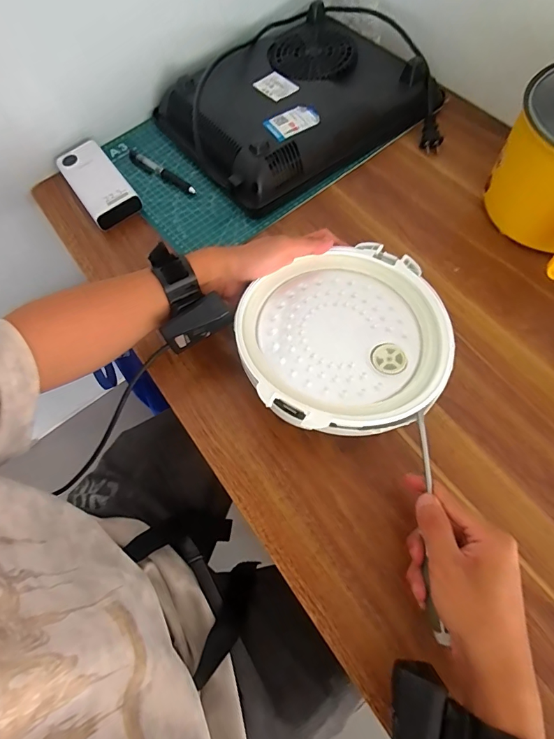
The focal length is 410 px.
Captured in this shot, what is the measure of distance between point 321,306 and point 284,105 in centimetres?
32.1

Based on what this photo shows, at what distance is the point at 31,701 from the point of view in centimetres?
20.3

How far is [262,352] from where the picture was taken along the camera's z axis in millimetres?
394

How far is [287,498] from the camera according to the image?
1.283ft

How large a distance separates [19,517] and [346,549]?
27.7 centimetres

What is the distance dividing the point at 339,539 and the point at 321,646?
0.614 feet

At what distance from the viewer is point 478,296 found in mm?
492

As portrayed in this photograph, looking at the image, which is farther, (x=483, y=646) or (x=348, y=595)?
(x=348, y=595)

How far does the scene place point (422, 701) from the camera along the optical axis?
0.279 meters

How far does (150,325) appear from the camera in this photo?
1.333 feet

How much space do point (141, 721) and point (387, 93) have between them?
755 mm

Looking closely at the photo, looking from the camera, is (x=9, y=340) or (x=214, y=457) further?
(x=214, y=457)

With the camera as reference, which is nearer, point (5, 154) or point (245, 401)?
point (245, 401)

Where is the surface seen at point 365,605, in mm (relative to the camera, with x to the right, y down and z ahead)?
(73, 202, 353)

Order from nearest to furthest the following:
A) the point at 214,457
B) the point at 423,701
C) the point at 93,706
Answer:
1. the point at 93,706
2. the point at 423,701
3. the point at 214,457

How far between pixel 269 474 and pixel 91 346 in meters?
0.215

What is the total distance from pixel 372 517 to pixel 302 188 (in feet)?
1.357

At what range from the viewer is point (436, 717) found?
27.4cm

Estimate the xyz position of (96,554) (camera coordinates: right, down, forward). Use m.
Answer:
(-0.162, 0.165, 0.349)

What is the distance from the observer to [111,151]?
613 millimetres

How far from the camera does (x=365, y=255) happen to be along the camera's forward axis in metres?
0.448

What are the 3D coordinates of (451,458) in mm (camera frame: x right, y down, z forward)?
(165, 86, 406)

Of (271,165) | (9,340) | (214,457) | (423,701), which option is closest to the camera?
(423,701)
